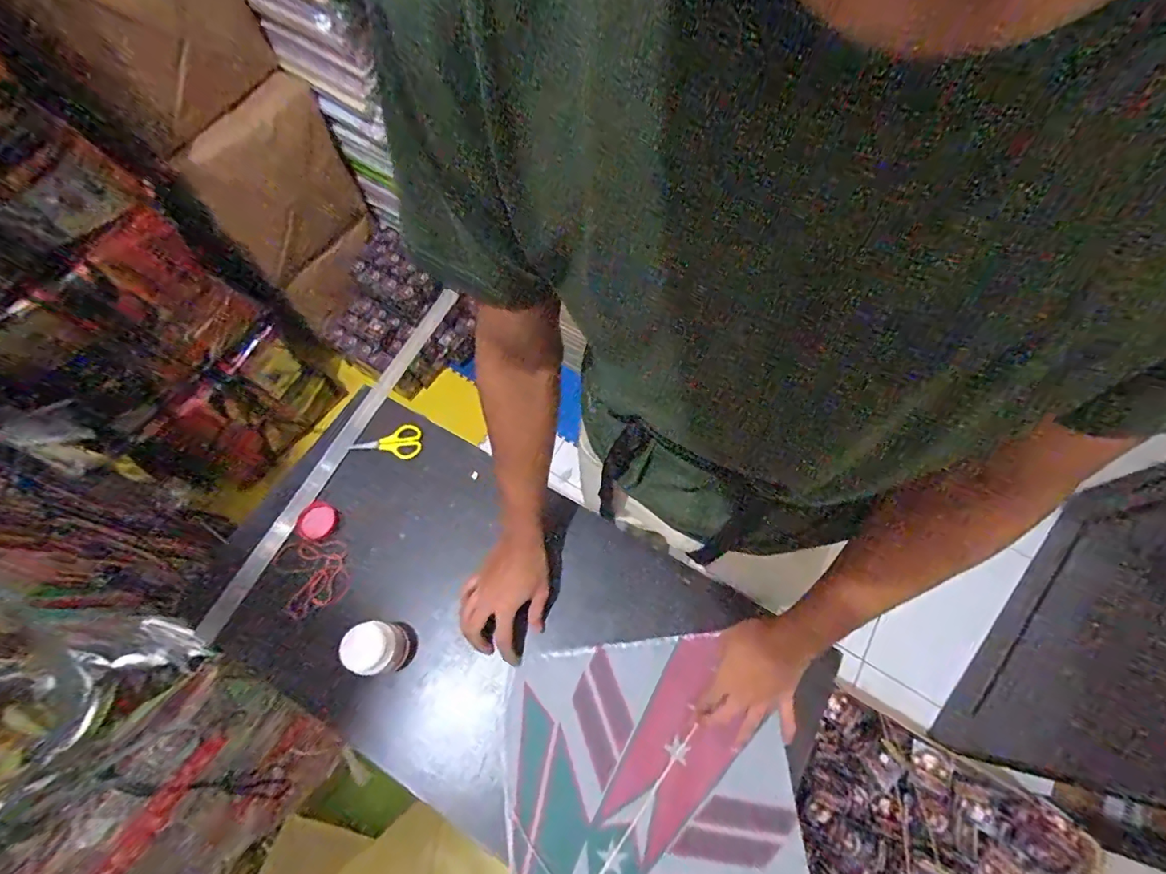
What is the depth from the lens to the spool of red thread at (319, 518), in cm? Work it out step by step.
Edges: (329, 504), (306, 540)
Real size parallel to the image plane ≈ 6.2 cm
Size in the image = √((329 - 306)² + (540 - 504)²) = 43 px
Focal length ≈ 500 px
Depth = focal length · real size / size in the image = 500 · 6.2 / 43 = 72.1 cm
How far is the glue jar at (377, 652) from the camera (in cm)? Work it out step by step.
Edges: (338, 647), (415, 647)
Real size parallel to the image plane ≈ 9.6 cm
Size in the image = 415 - 338 = 77 px
Depth = focal length · real size / size in the image = 500 · 9.6 / 77 = 62.3 cm
